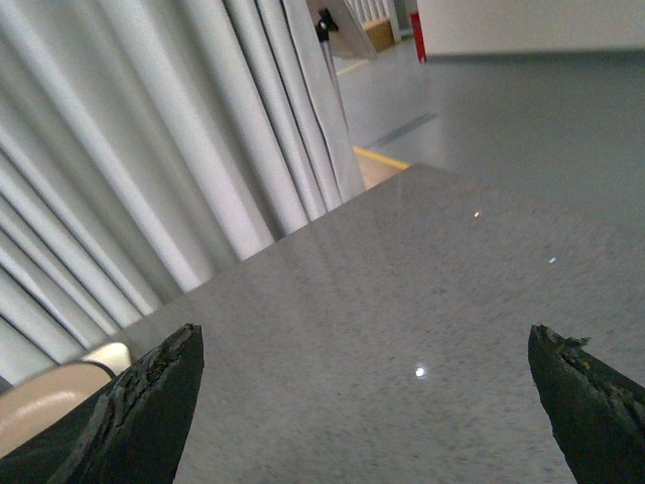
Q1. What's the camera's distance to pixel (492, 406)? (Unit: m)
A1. 0.306 m

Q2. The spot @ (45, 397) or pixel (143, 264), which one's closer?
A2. the spot @ (45, 397)

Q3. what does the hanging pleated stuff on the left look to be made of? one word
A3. fabric

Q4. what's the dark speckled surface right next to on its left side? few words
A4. a pale pleated curtain

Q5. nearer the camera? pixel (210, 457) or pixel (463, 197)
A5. pixel (210, 457)

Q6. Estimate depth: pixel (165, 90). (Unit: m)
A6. 0.494 m

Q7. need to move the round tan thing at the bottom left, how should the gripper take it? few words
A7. gently, by its rim

